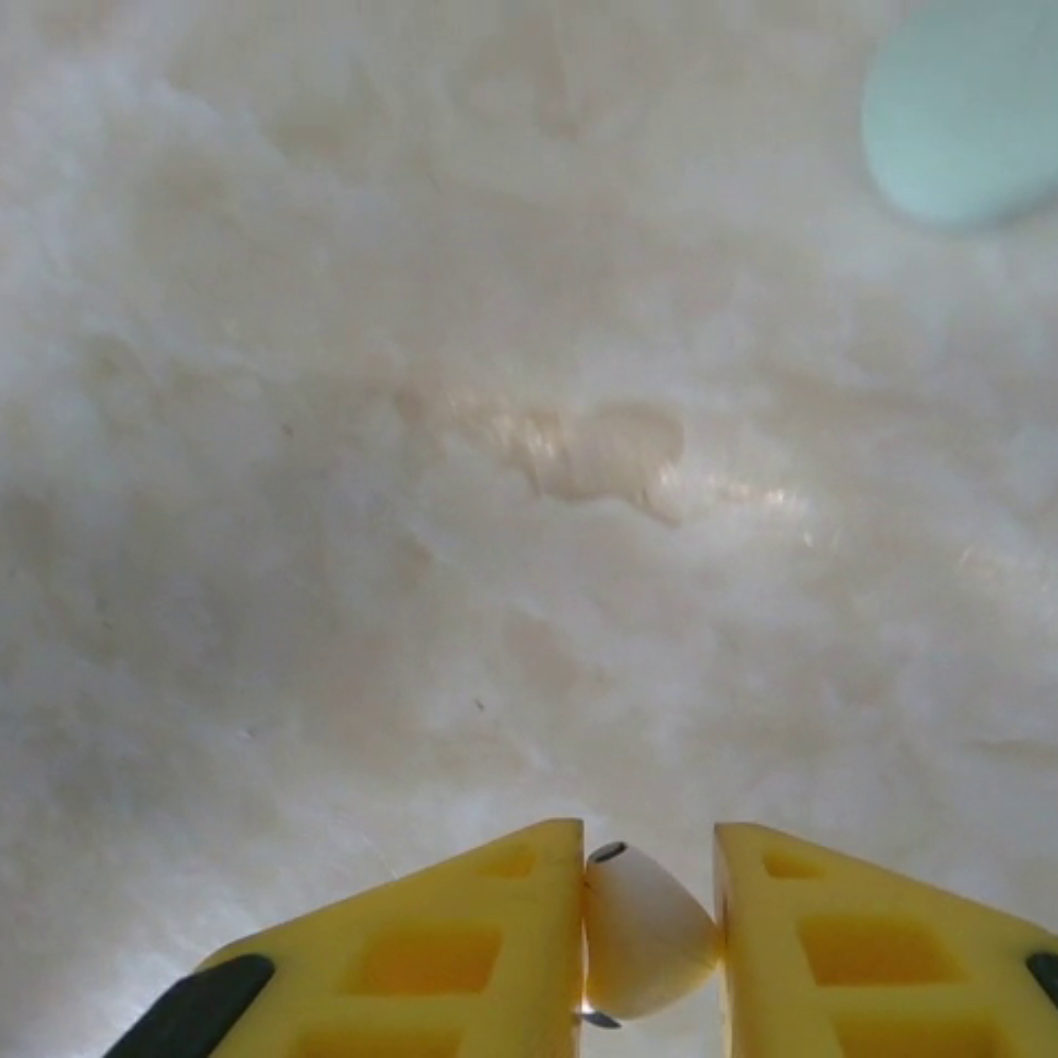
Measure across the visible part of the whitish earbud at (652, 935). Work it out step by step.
Real span ≈ 1.6 cm
Edge pixels: (650, 859), (654, 1011)
Span in pixels = √((654 - 650)² + (1011 - 859)²) = 152 px
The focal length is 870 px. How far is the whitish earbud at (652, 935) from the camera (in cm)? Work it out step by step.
Distance = focal length · real span / span in pixels = 870 · 1.6 / 152 = 9.2 cm
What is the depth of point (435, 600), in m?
0.22
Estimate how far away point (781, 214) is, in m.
0.19
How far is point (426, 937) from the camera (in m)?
0.07
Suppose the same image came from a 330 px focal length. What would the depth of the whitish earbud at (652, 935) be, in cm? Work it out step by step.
Distance = focal length · real span / span in pixels = 330 · 1.6 / 152 = 3.5 cm
